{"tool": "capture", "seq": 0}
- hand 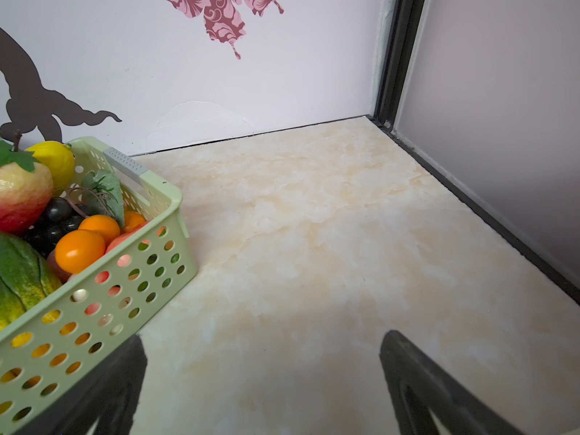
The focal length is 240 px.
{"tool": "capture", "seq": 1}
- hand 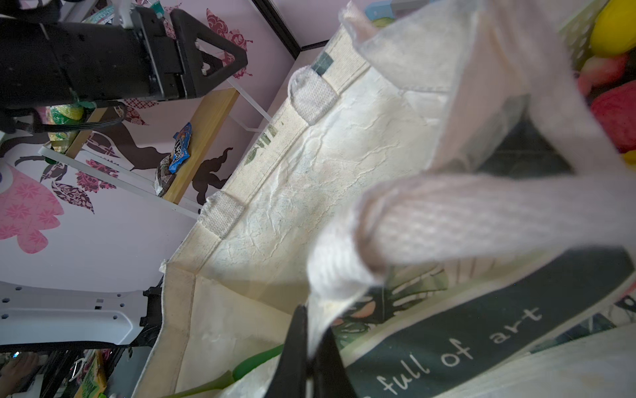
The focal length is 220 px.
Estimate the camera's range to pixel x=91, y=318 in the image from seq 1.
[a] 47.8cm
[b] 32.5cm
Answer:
[b] 32.5cm
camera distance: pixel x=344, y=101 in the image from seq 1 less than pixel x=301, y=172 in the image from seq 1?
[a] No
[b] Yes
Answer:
[b] Yes
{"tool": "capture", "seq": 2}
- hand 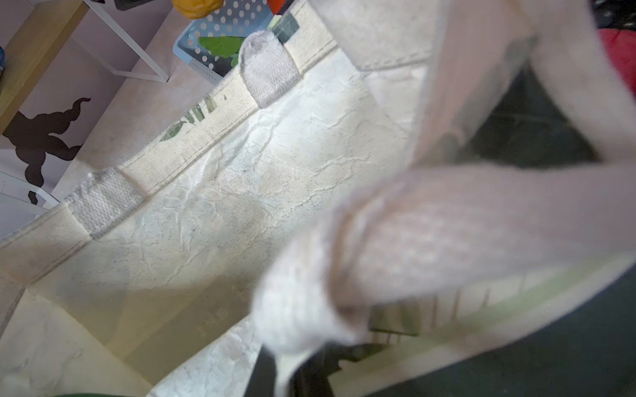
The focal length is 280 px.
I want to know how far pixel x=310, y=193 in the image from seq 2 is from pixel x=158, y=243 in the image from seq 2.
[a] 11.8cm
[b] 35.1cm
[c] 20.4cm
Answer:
[a] 11.8cm
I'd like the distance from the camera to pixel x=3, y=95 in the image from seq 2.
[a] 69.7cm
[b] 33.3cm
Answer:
[b] 33.3cm
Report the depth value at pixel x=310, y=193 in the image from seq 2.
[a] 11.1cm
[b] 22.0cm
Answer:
[b] 22.0cm
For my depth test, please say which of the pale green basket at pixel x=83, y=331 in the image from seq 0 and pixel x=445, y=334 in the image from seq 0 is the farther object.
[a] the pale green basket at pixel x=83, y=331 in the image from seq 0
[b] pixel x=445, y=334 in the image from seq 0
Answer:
[b] pixel x=445, y=334 in the image from seq 0
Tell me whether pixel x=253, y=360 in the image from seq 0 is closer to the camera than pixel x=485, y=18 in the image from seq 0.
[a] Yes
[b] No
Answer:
[a] Yes
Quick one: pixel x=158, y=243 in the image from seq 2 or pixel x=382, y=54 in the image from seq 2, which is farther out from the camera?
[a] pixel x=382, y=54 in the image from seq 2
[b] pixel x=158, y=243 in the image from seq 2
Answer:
[b] pixel x=158, y=243 in the image from seq 2
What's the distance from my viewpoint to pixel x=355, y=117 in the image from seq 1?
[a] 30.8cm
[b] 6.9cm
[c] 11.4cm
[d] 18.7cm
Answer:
[d] 18.7cm
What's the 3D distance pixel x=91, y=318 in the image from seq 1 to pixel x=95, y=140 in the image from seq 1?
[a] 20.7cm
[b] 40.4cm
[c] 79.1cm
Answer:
[b] 40.4cm
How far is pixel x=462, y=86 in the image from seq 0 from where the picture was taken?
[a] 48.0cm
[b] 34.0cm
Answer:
[b] 34.0cm
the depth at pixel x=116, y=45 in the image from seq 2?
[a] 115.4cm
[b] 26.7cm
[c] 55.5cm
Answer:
[c] 55.5cm
